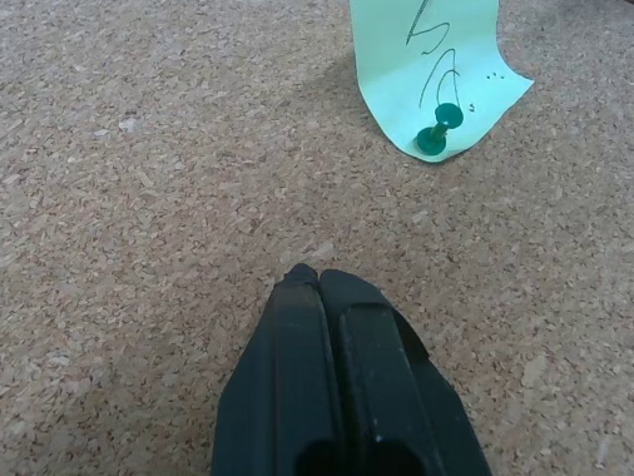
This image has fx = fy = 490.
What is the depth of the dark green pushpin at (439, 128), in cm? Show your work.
Actual size ≈ 1.4 cm
Endpoints: (423, 152), (456, 105)
Size in pixels = √((456 − 423)² + (152 − 105)²) = 57 px
Distance = focal length × actual size / size in pixels = 490 × 1.4 / 57 = 12.0 cm
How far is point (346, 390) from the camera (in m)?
0.06
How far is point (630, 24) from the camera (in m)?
0.16
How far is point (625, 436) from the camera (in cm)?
9.2
